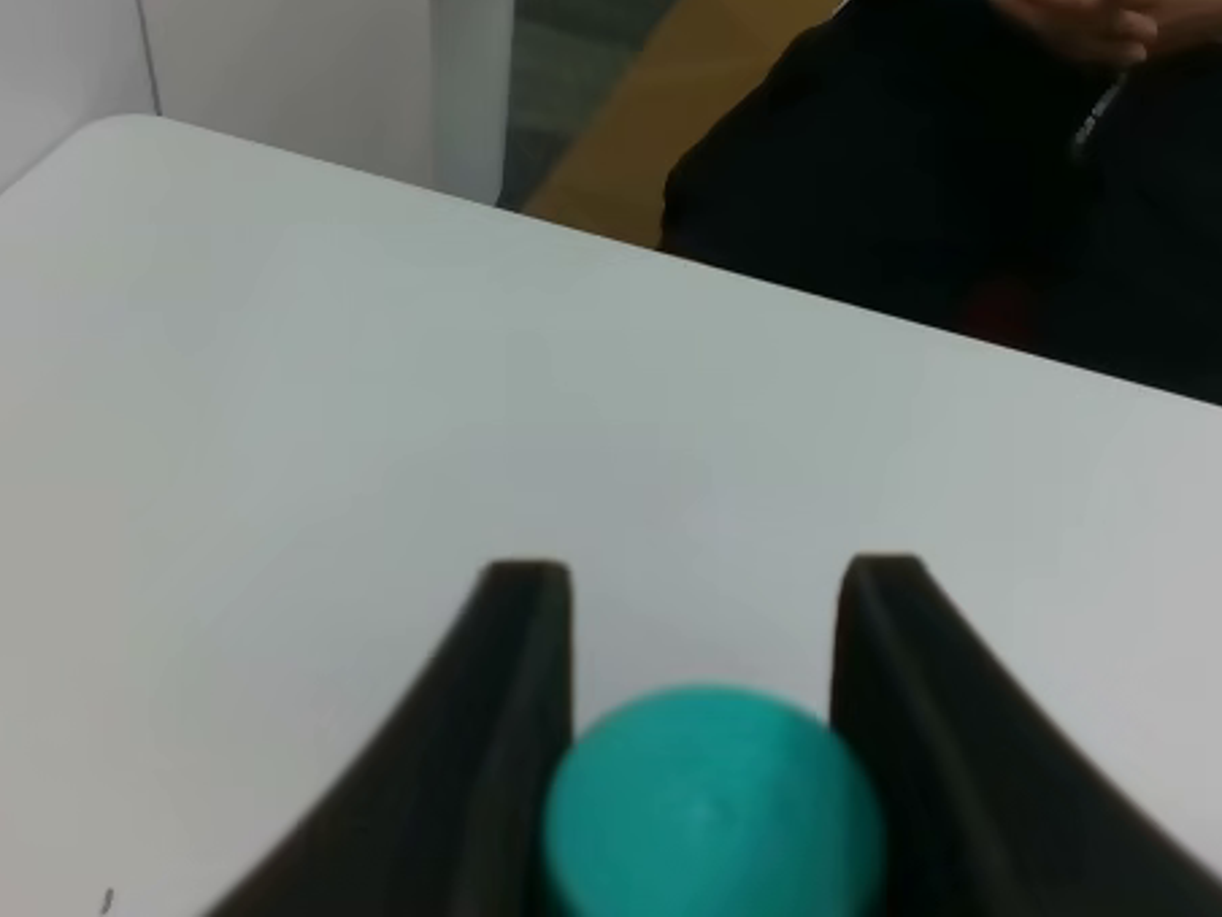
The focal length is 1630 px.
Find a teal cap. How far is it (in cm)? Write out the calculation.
Pixel: (761, 834)
Opposite edges: (547, 802), (874, 802)
Apparent span = 874 - 547 = 327 px
True span ≈ 2.1 cm
Distance = focal length * true span / apparent span = 1630 * 2.1 / 327 = 10.5 cm
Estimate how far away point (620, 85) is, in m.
2.098
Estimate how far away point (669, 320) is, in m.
0.618
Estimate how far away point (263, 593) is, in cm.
49.6
